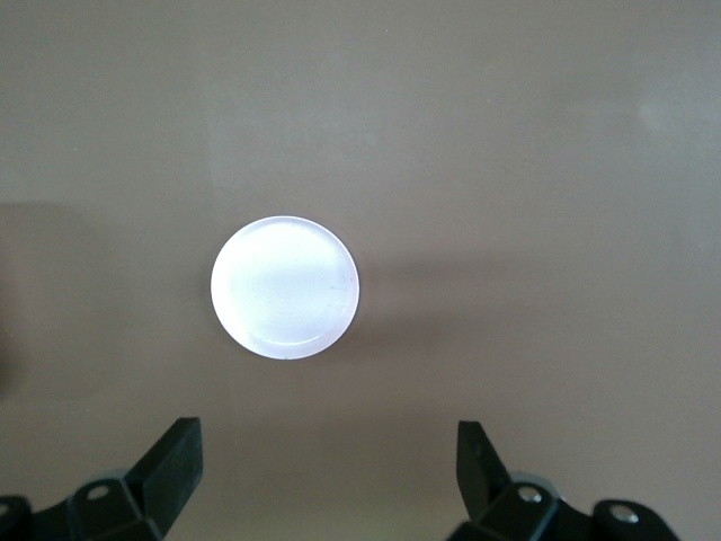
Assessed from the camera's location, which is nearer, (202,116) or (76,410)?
(202,116)

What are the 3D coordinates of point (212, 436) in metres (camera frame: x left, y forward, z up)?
(0.208, 0.597, -0.226)

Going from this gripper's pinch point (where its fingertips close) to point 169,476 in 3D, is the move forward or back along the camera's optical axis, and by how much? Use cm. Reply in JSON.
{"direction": "back", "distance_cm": 3.9}

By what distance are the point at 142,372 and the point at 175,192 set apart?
24.3 centimetres

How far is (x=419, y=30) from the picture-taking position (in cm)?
51.7

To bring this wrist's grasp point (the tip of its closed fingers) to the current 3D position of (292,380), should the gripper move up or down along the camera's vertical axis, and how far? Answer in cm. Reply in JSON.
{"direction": "down", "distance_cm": 8.6}

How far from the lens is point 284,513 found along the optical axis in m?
0.624

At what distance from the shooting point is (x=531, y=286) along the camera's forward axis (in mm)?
582

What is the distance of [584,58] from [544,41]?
54 millimetres

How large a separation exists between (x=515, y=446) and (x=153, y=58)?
2.279ft

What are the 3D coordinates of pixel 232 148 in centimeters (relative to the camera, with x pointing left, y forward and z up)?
(15.9, 53.0, 15.2)

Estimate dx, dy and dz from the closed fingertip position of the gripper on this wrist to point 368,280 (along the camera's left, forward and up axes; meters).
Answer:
(-0.018, 0.405, 0.050)

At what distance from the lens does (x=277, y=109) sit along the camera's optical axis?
1.723 feet

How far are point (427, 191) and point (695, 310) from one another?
414mm

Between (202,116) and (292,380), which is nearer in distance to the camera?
(202,116)

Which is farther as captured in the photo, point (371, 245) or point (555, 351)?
point (555, 351)

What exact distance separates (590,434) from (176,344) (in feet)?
1.953

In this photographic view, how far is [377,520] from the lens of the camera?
2.077 feet

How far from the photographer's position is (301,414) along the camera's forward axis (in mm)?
598

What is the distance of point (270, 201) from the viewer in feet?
1.787

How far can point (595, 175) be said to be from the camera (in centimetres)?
55.9

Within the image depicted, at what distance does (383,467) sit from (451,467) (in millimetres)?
98

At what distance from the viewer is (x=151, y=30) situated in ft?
1.647

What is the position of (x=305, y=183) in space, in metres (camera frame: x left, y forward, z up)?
(0.071, 0.543, 0.111)

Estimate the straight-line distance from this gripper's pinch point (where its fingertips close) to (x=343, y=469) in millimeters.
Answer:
503
